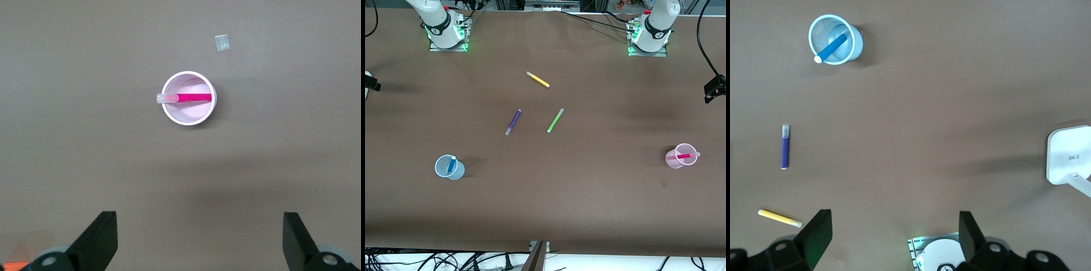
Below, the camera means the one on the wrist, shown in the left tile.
required vertical TCP shift to the pink cup seen at <191, 119>, wrist frame = 0.7 inches up
L/R offset from the jaws to the pink cup seen at <191, 119> = 1.6 inches to the left
the pink cup seen at <191, 119> depth along approach from fingertips = 13.7 inches
